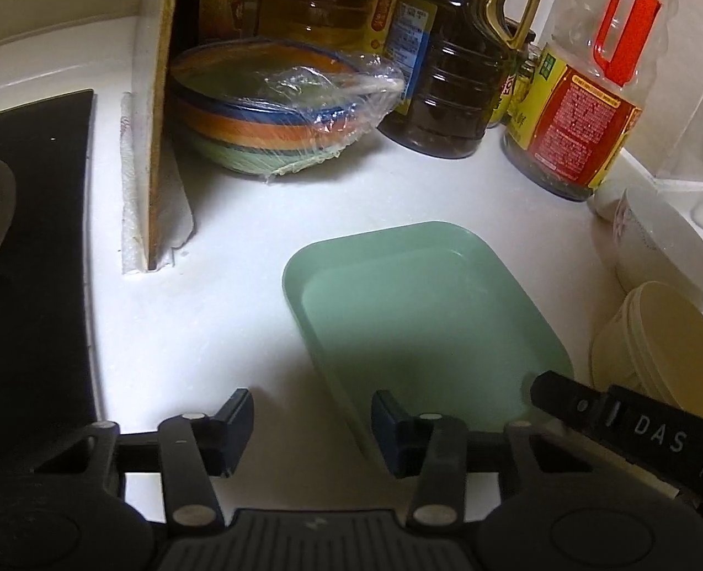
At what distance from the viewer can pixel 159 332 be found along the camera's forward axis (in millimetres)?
181

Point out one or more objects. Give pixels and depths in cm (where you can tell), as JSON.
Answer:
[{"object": "white bowl", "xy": [668, 247]}, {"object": "wooden board", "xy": [155, 115], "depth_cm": 13.7}, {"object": "white counter", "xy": [227, 324], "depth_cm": 19.3}, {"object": "pale green rectangular plate", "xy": [425, 313], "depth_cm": 22.2}]

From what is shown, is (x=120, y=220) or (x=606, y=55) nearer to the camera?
(x=120, y=220)

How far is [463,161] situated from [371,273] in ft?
0.60

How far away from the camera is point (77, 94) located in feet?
0.99

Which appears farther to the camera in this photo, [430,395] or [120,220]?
[120,220]

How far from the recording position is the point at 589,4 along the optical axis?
0.812ft

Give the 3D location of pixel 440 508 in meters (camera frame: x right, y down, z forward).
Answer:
(0.016, 0.038, 0.062)

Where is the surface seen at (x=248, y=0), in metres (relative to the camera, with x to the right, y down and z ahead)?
(-0.084, -0.252, 0.290)

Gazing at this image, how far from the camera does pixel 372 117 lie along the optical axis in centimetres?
25.4

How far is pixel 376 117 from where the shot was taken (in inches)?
10.17

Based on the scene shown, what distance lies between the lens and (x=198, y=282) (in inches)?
8.06

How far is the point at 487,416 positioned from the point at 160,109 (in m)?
0.20

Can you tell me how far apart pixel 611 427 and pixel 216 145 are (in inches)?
9.97

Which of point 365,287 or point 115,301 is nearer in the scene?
point 115,301

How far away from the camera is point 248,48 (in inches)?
10.10

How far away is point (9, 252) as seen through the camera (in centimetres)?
17.8

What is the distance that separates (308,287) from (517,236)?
0.17 meters
